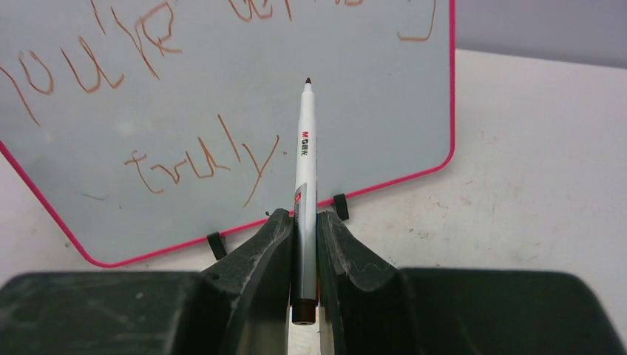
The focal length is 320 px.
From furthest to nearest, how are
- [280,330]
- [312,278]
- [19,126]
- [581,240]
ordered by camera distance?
[581,240] → [19,126] → [312,278] → [280,330]

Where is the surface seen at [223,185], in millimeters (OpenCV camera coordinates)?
(-89, 8, 327)

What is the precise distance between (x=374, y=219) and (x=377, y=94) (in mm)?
142

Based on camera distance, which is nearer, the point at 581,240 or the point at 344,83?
the point at 344,83

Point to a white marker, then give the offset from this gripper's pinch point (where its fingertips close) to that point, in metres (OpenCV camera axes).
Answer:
[303,141], offset (-0.001, -0.036, 0.010)

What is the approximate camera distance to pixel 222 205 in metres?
0.337

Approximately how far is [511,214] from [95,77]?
1.417 ft

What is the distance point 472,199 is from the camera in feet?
1.224

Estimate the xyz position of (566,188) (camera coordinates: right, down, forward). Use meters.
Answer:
(0.298, 0.014, 0.369)

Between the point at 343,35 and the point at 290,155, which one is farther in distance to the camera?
the point at 290,155

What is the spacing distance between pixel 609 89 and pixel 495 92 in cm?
15.2

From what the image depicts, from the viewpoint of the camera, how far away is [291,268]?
4.61 inches

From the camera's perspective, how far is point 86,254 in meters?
0.331

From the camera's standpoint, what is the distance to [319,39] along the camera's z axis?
281 mm

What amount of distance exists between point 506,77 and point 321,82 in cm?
33.7

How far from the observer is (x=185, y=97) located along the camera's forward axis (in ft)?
0.919

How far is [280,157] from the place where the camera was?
12.79 inches

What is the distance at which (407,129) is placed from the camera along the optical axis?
0.338 meters
